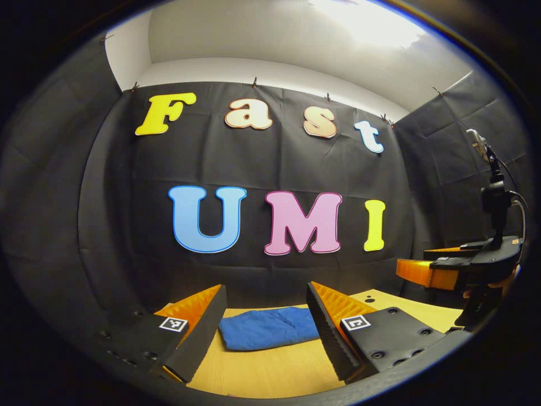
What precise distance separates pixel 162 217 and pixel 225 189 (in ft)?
0.998

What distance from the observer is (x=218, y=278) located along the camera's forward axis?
0.666 meters

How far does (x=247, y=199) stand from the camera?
71.1cm

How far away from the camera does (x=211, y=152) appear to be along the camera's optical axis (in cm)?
71.1

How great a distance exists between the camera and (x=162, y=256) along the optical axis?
64.2 cm

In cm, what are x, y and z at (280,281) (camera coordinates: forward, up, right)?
(69.6, -37.4, 4.4)

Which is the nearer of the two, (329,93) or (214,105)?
(214,105)

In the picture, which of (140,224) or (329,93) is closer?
(140,224)

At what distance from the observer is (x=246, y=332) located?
0.457 m

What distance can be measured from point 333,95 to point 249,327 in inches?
56.58

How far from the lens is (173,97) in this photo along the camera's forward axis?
70.9cm

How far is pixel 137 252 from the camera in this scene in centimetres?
62.7

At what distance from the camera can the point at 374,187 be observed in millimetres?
790

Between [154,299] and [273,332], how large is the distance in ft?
1.934

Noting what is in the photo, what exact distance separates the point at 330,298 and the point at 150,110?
43.66 inches

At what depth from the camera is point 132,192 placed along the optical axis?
0.647m

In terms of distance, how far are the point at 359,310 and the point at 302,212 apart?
0.658 m

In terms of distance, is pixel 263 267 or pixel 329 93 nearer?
pixel 263 267

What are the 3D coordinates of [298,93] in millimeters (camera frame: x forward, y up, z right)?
(801, 674, 160)

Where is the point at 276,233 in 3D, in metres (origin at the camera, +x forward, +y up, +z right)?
(0.711, -0.140, 0.026)

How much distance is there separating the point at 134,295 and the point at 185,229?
534 mm
